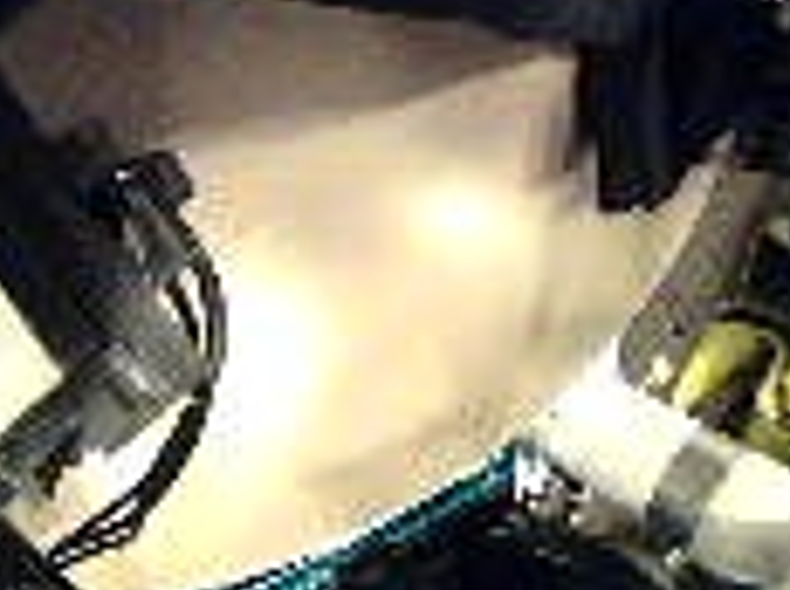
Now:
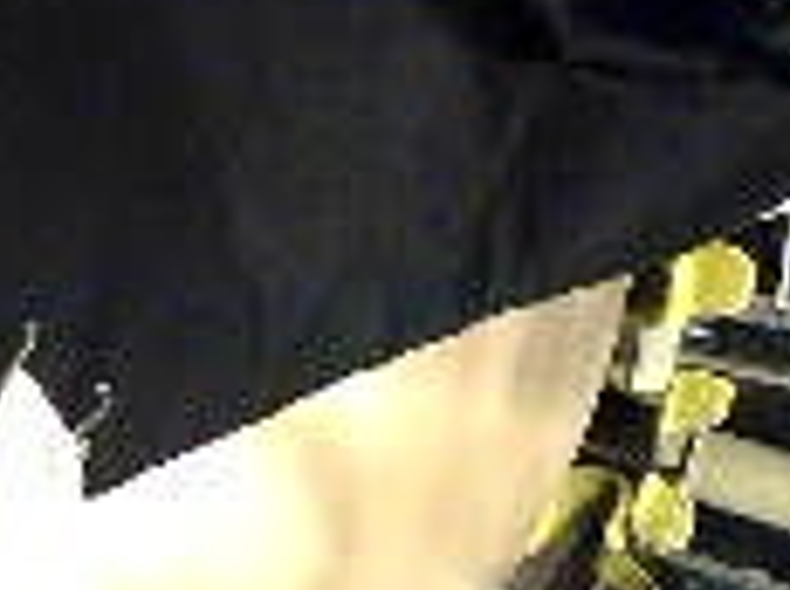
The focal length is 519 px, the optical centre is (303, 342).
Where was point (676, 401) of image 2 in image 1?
out of view
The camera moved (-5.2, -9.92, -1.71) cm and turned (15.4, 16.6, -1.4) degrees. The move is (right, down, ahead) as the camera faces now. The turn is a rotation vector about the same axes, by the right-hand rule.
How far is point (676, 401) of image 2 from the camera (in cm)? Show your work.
In image 1: out of view, so can't triangulate
Estimated depth ~ 282.4 cm
